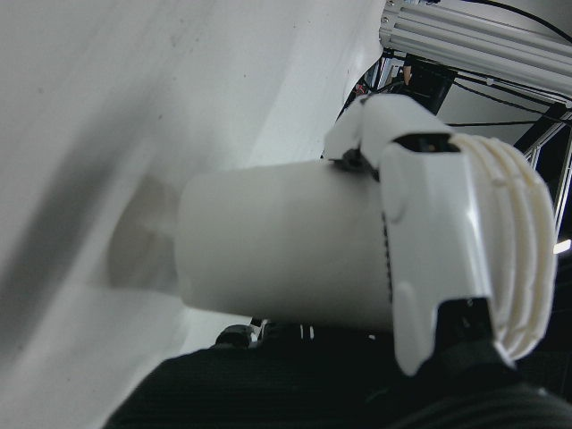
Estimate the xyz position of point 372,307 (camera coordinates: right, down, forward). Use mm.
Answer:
(22, 24, 108)

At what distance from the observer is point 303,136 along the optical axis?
390mm

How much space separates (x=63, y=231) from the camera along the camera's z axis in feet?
0.393

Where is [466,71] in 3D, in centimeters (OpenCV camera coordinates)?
(24.5, -20.1, 56.8)

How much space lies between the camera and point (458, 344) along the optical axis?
0.065 metres

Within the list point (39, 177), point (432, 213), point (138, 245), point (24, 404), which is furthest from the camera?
point (138, 245)

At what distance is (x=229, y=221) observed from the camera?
11.6 cm

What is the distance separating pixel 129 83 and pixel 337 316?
0.301ft

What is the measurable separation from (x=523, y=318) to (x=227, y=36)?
0.493ft

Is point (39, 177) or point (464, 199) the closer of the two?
point (464, 199)

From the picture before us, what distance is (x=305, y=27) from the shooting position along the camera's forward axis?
0.898ft

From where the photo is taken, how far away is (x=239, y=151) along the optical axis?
9.38 inches

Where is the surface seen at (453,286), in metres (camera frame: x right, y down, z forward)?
(0.027, 0.011, 0.068)

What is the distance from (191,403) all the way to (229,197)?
0.060m

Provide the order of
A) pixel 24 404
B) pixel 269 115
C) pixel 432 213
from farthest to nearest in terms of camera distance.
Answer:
pixel 269 115 > pixel 24 404 > pixel 432 213

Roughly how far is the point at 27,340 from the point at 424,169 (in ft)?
0.395

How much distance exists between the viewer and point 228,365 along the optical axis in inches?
3.39

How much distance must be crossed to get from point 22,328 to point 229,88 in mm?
129

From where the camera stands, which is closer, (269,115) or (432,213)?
(432,213)

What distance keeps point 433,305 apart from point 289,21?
0.215 meters

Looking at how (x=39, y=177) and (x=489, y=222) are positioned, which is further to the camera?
(x=39, y=177)

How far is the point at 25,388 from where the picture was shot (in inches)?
5.07

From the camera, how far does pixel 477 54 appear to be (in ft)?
1.808
